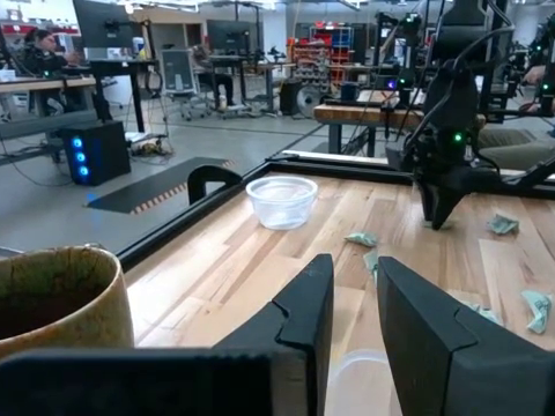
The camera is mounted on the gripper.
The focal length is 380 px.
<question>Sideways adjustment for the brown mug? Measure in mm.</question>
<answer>left by 203 mm</answer>
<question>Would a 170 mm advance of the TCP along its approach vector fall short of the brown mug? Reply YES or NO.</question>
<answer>NO</answer>
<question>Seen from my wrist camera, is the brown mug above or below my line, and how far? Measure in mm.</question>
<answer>down by 88 mm</answer>
